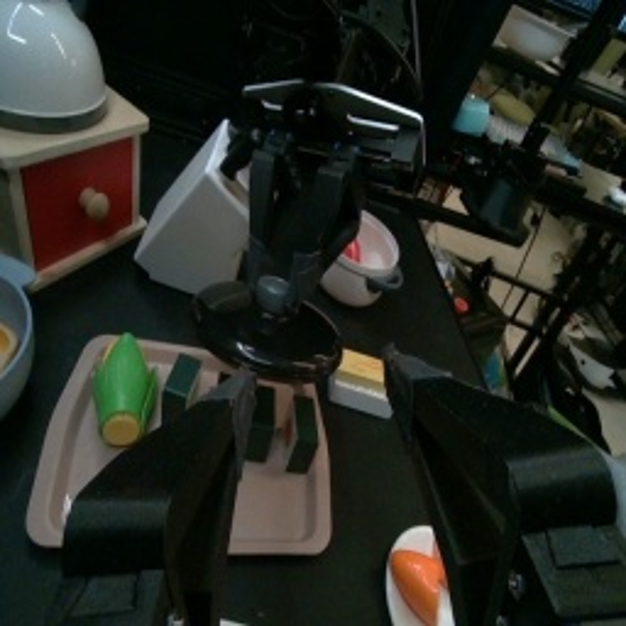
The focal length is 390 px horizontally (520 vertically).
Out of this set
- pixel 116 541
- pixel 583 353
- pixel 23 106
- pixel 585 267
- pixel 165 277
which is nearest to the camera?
pixel 116 541

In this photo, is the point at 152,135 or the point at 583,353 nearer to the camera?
the point at 152,135

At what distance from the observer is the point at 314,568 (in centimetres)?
30.7

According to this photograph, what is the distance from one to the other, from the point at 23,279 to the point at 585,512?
1.347 feet

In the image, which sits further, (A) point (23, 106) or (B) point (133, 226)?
(B) point (133, 226)

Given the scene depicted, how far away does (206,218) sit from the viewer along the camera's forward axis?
392 millimetres

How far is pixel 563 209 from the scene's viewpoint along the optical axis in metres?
1.076

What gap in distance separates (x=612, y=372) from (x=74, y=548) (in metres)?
2.424

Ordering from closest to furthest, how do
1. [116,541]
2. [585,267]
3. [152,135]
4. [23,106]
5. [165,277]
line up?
[116,541], [23,106], [165,277], [152,135], [585,267]

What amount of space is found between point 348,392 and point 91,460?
237mm

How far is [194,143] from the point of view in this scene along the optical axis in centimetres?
65.3

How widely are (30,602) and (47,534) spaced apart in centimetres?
3.0

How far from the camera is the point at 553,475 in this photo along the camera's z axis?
0.072 metres

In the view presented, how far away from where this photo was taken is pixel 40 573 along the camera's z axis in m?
0.252

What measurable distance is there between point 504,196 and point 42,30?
2.491 feet

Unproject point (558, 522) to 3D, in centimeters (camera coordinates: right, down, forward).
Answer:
(4.6, 2.9, 7.2)

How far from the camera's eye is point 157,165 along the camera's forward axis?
0.578 meters

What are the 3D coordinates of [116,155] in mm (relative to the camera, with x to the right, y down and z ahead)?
(-215, -131, 412)

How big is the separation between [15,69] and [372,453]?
41.8 centimetres

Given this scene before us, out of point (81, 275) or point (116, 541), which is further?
point (81, 275)

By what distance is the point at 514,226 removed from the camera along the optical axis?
0.783 metres

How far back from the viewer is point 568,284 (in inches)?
59.15

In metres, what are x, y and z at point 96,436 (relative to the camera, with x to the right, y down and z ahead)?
(-0.178, 0.074, 0.312)
